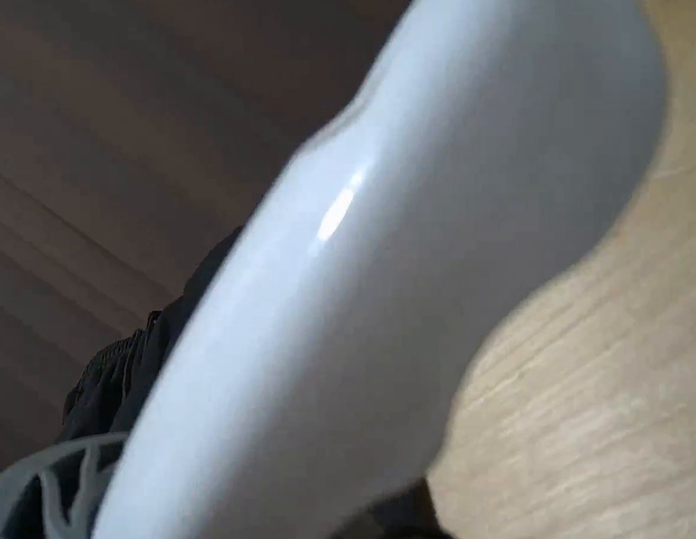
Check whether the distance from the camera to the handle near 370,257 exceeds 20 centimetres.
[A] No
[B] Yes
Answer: A
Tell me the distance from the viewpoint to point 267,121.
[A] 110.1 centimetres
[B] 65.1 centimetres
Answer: A
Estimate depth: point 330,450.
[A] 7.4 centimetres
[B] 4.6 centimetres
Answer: A
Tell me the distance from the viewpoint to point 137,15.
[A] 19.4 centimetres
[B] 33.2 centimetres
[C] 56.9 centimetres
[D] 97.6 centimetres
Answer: D
